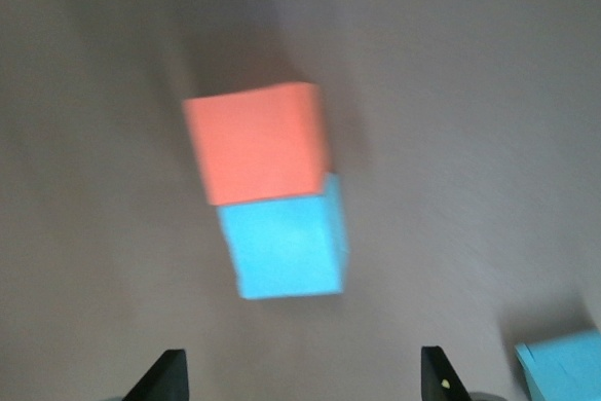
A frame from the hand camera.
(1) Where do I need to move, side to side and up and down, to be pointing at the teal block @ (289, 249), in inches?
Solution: 0.5 inches to the left, then 1.1 inches up
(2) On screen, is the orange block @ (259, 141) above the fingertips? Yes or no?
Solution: yes
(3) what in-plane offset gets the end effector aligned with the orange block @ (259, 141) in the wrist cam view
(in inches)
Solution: 1.1 inches to the left, then 3.5 inches up
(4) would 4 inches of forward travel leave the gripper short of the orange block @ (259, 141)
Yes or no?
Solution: no
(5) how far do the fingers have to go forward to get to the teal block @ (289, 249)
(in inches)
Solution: about 2.6 inches
